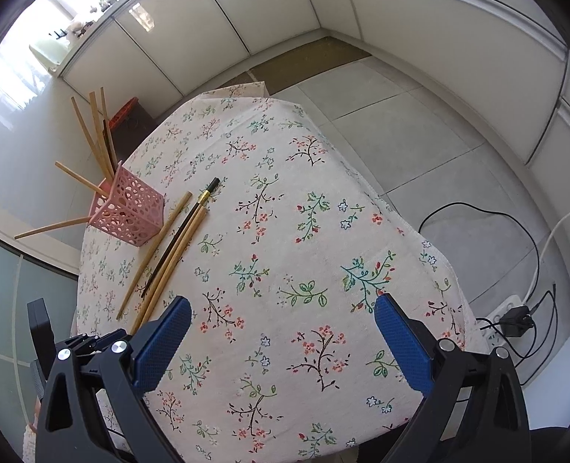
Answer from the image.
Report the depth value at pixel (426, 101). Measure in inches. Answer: About 20.9in.
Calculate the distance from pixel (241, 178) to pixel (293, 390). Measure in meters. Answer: roughly 0.243m
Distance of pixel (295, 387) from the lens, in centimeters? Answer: That's 16.3cm.
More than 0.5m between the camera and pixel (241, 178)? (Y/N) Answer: N
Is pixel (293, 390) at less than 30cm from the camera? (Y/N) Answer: Y
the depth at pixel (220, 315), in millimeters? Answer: Its depth is about 217mm.
